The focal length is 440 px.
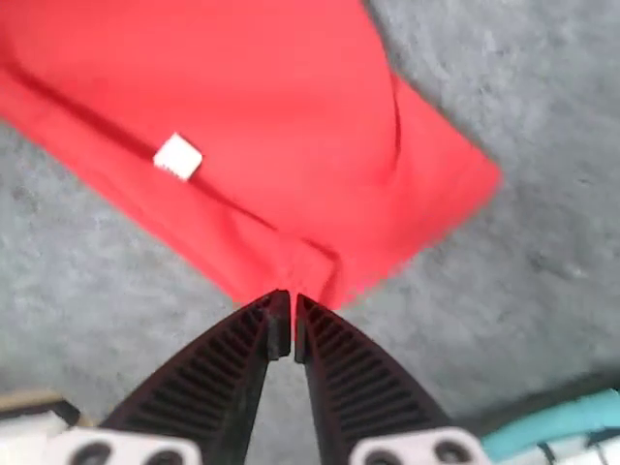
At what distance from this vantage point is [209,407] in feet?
0.279

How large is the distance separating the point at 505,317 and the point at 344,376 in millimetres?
163

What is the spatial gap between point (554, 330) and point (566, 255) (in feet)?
0.146

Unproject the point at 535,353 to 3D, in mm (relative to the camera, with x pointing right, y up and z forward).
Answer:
(117, -65, 239)

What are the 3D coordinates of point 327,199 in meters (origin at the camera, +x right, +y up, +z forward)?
(0.004, 0.016, 0.203)

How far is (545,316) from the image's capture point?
23.1 centimetres

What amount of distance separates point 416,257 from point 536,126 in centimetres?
8.0

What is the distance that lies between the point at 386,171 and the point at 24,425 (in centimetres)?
23.5

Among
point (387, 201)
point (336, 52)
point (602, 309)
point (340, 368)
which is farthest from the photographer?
point (602, 309)

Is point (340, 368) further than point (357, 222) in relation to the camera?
No

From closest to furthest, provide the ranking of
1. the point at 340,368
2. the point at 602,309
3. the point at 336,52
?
the point at 340,368 → the point at 336,52 → the point at 602,309

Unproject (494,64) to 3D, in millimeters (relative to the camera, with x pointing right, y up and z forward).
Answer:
(74, 72, 186)

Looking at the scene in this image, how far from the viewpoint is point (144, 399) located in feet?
0.276

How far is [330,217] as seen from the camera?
0.676ft

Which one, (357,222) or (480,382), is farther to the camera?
(480,382)

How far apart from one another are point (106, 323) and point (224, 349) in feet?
0.487

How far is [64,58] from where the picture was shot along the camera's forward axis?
176 millimetres

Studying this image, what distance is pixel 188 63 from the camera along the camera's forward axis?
0.594ft

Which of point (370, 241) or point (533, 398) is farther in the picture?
point (533, 398)

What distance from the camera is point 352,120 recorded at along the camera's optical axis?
0.191 meters

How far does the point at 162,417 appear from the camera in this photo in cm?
8.0

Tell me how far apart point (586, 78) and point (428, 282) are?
0.115 m

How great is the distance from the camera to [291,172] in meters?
0.198
